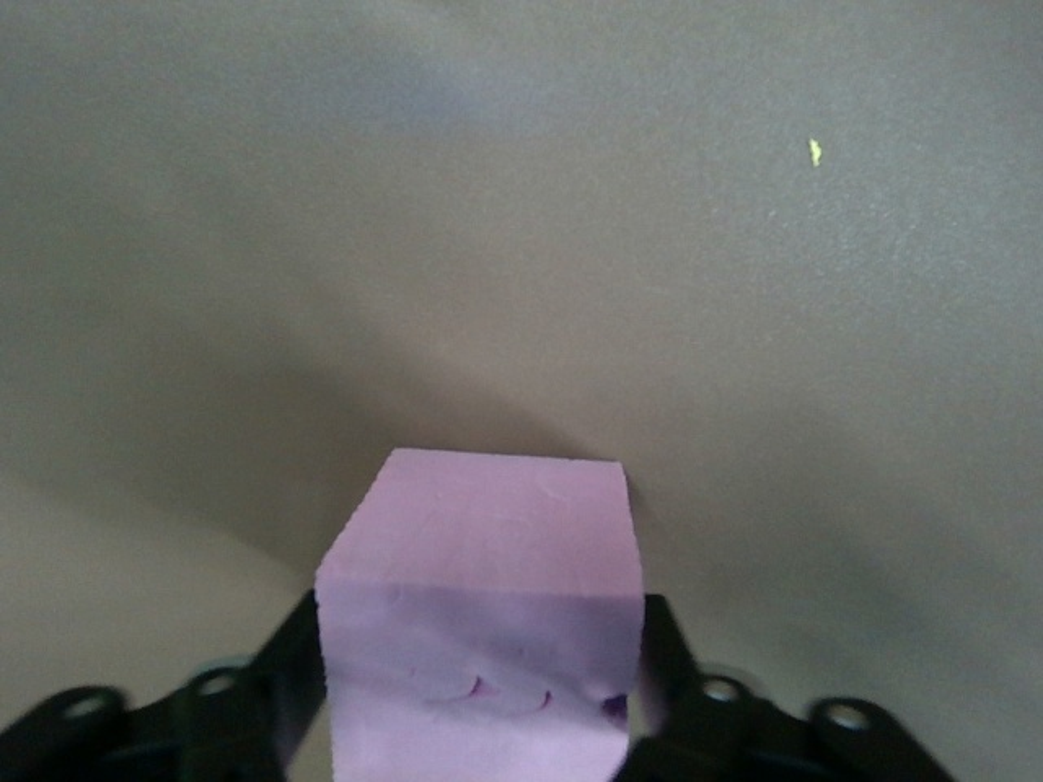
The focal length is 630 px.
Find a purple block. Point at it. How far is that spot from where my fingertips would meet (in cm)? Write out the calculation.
Where the fingertips would meet: pixel (486, 636), depth ≈ 16.4 cm
Purple block: pixel (479, 590), depth ≈ 11.4 cm
Forward = object depth - fingertip depth = 11.4 - 16.4 = -5.0 cm
Right of the fingertips ≈ 0.2 cm
Down from the fingertips ≈ -2.7 cm
Total distance = √(forward² + right² + down²) = √((-5.0)² + 0.2² + (-2.7)²) = 5.7 cm
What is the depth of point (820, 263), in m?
0.15
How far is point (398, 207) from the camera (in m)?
0.15
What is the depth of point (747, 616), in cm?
18.1
